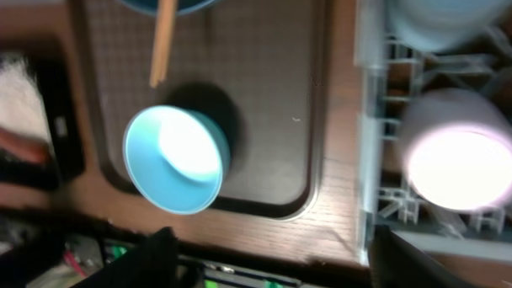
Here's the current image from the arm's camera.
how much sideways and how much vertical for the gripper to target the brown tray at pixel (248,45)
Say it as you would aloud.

left: two centimetres / up: five centimetres

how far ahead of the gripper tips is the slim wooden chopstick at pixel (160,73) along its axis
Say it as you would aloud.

seventeen centimetres

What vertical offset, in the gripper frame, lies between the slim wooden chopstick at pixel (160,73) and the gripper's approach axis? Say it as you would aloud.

up: three centimetres

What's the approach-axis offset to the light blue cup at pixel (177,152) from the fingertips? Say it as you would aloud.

twenty-three centimetres

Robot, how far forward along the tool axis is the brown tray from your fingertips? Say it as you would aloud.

twenty-two centimetres

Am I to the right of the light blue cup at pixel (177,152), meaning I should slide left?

yes

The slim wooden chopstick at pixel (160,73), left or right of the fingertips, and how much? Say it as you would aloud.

left: nine centimetres

